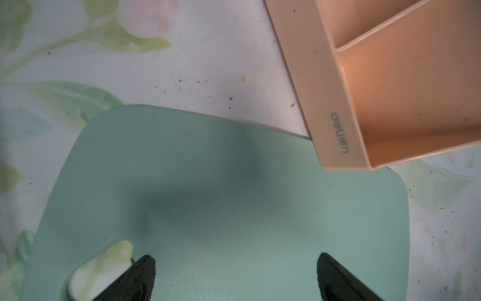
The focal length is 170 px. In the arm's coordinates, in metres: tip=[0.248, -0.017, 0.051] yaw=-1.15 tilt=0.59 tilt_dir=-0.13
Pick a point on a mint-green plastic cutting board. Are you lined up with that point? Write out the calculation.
Mint-green plastic cutting board: pixel (221, 197)
Going straight down, the gripper lands at: (219, 224)
Gap right in the image ≈ 0.001 m
Gap up in the image ≈ 0.020 m
Image right, in the arm's axes = (cos(yaw), sin(yaw)) = (cos(-1.15), sin(-1.15)) = (0.408, -0.913)
Image up, in the arm's axes = (-sin(yaw), cos(yaw)) = (0.913, 0.408)
Move = gap right × image right + gap up × image up = 0.001 × (0.408, -0.913) + 0.020 × (0.913, 0.408) = (0.019, 0.007) m
Target = tip + move = (0.248, -0.017) + (0.019, 0.007) = (0.267, -0.010) m
Distance to move = √(0.019² + 0.007²) = 0.02025 m
Lined up (within 0.02 m)? 0.02025 ≥ 0.02, so no
